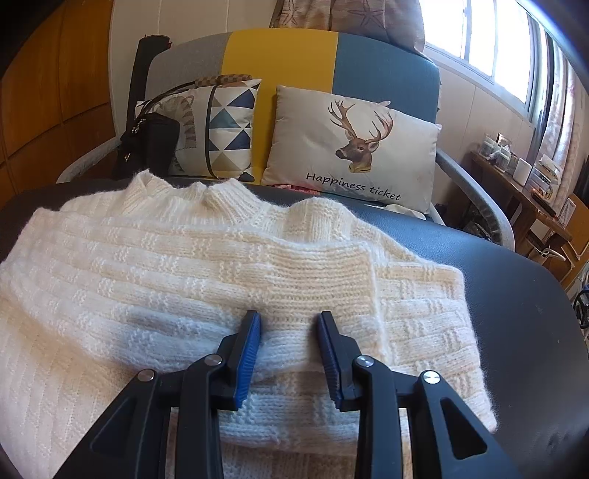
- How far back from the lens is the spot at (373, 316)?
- Close to 12.0 cm.
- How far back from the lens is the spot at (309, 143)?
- Close to 54.8 cm.
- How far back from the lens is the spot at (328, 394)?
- Close to 9.3 cm.
